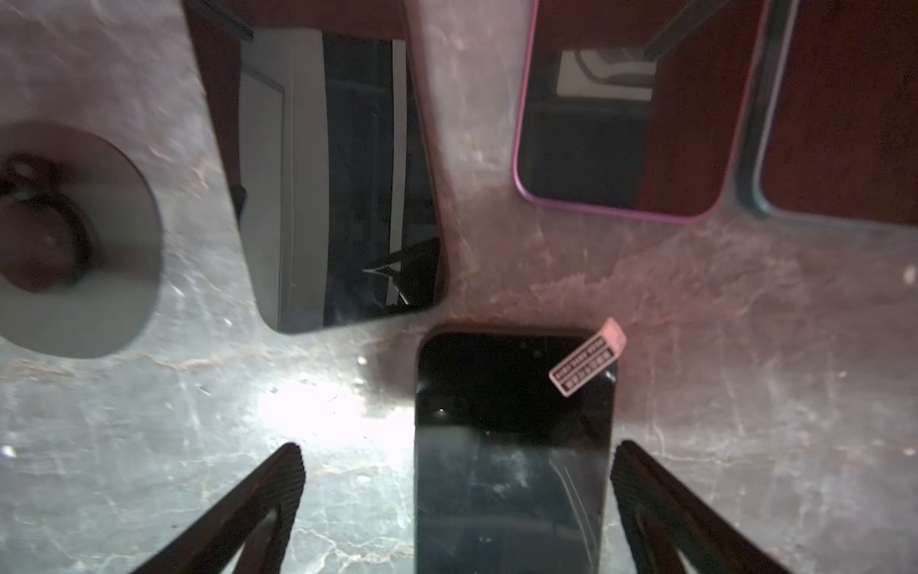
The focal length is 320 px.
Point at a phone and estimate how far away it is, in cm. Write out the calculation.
Position in the image: (636, 82)
Edge pixels: (523, 87), (744, 114)
Span in pixels = sqrt((744 - 523)^2 + (114 - 87)^2) = 223 px
Real span ≈ 7.2 cm
Depth = focal length * real span / span in pixels = 320 * 7.2 / 223 = 10.3 cm
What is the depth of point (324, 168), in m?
0.113
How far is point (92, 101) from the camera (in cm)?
11.7
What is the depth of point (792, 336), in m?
0.120
